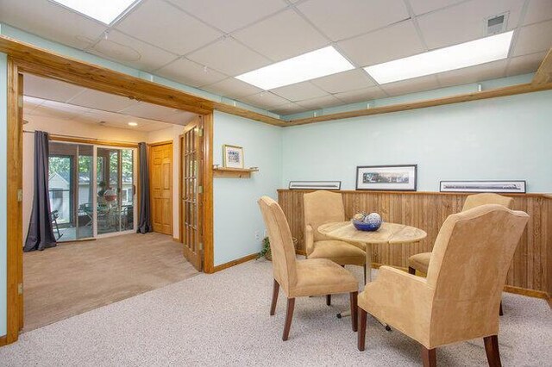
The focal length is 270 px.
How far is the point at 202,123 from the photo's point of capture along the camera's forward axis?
3.70m

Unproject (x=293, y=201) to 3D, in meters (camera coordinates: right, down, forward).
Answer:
(0.30, 0.30, 4.62)

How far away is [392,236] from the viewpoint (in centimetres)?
219

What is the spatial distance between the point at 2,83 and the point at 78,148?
421cm

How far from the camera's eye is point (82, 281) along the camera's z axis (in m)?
3.34

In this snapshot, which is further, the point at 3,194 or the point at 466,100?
the point at 466,100

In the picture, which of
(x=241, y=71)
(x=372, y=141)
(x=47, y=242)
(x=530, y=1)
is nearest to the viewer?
(x=530, y=1)

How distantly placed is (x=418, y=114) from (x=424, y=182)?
93 centimetres

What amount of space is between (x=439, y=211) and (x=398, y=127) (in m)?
1.27

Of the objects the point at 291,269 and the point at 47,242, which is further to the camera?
the point at 47,242

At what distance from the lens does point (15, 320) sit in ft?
6.86

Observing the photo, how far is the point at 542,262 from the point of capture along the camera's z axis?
9.32ft

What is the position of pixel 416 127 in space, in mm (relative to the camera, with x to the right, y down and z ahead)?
(1909, -770, 3678)

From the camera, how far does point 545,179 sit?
292 centimetres

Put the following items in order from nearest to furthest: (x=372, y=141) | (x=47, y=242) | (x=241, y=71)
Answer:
(x=241, y=71)
(x=372, y=141)
(x=47, y=242)

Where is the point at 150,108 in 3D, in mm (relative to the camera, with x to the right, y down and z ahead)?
(-1787, -1074, 3844)

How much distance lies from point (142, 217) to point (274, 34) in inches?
217

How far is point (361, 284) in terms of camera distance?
125 inches

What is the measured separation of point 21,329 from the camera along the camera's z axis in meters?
2.24

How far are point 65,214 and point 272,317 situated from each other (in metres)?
5.48

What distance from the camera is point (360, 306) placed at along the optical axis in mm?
1881

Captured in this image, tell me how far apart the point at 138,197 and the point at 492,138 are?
22.1ft

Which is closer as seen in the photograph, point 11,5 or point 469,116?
point 11,5
